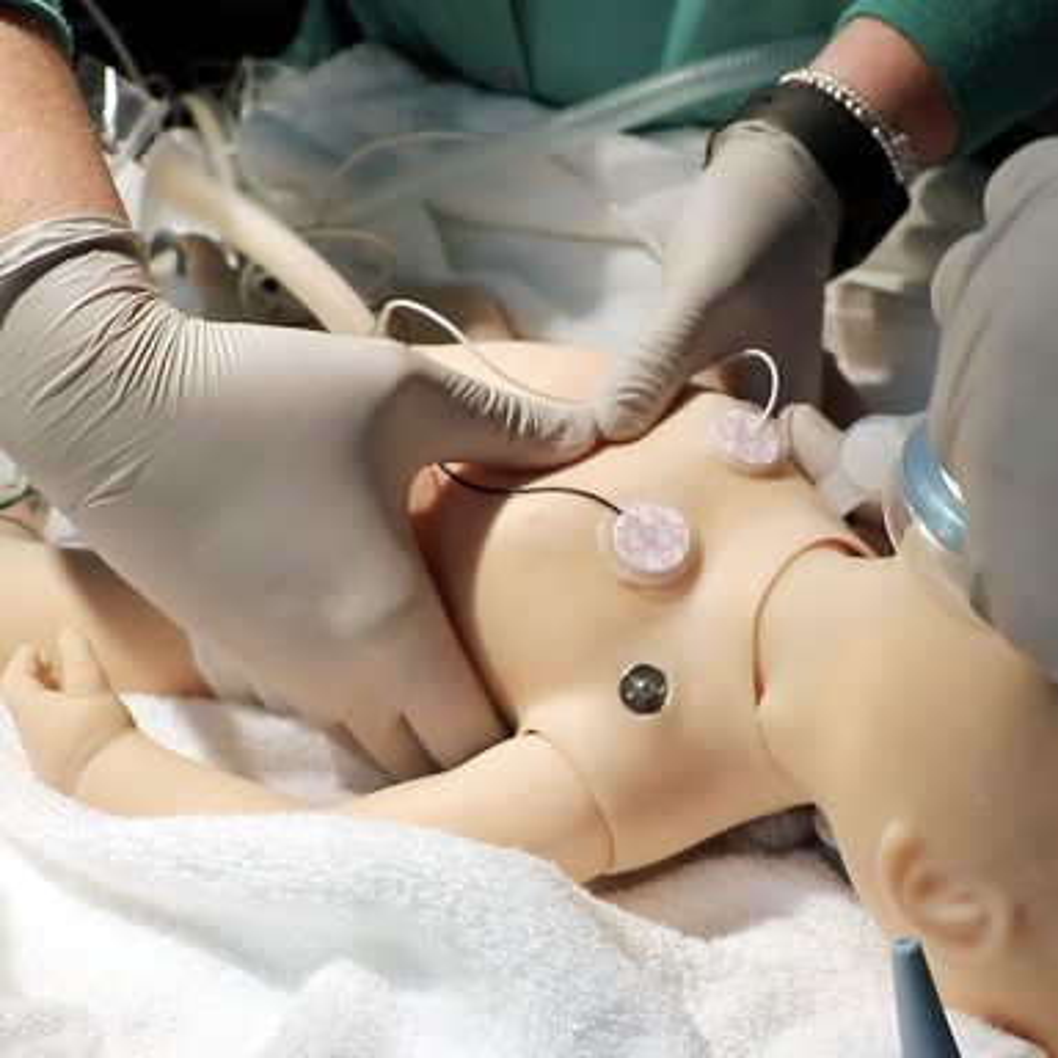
Q: Can you estimate how wide the thin white cable at x=464, y=343 actually is?
A: 0.003 metres
Q: Kindly provide the distance between the thin white cable at x=464, y=343 and the latex glove at x=734, y=279.
Options: 0.043 metres | 0.174 metres | 0.349 metres | 0.087 metres
A: 0.087 metres
Q: depth from camera for the latex glove at x=734, y=279
Options: 0.719 metres | 3.362 metres | 1.555 metres | 7.267 metres
A: 0.719 metres
